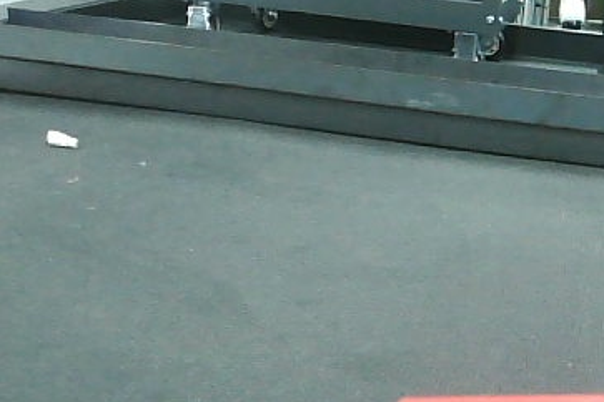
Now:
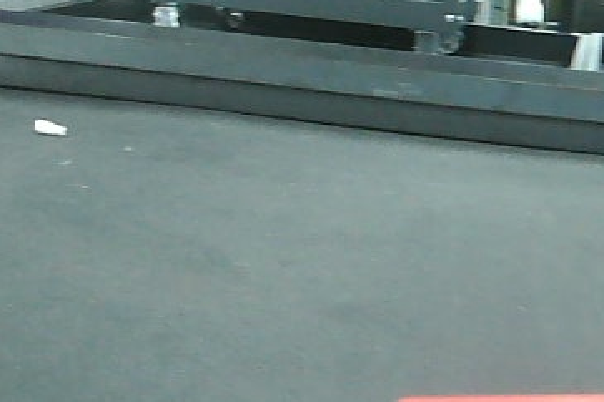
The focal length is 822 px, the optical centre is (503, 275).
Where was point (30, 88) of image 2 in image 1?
[48, 95]
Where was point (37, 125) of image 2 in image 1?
[49, 136]
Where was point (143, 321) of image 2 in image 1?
[139, 374]
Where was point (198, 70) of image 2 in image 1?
[222, 78]
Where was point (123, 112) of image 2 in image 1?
[142, 122]
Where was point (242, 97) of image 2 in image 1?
[267, 107]
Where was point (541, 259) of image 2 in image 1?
[589, 300]
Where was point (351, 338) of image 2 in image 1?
[373, 398]
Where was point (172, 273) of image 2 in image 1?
[176, 314]
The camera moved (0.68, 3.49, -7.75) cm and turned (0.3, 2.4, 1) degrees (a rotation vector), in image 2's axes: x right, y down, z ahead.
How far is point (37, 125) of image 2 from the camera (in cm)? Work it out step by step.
Same point in image 1: (49, 136)
Lens distortion: small
Corrected for the turn = (49, 136) rotated by (-0.3, -2.4, -1) degrees = (1, 145)
Parallax in x = 1 - 37 = -36 px
Pixels from centre = 1 - 503 = -502 px
Depth = (focal length × move right - pixels from centre × move ahead) / parallax = (822 × 0.68 - (-502) × (-7.75)) / (-36) = (558.96 - 3890.5) / (-36) = -3331.54 / (-36) = 92.5 cm
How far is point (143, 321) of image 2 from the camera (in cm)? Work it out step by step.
Same point in image 1: (139, 374)
Lens distortion: small
Corrected for the turn = (139, 374) rotated by (-0.3, -2.4, -1) degrees = (99, 387)
Parallax in y = 387 - 321 = 66 px
Pixels from centre = 387 - 275 = 112 px
Depth = (focal length × move down - pixels from centre × move ahead) / parallax = (822 × 3.49 - 112 × (-7.75)) / 66 = (2868.78 - (-868)) / 66 = 3736.78 / 66 = 56.6 cm
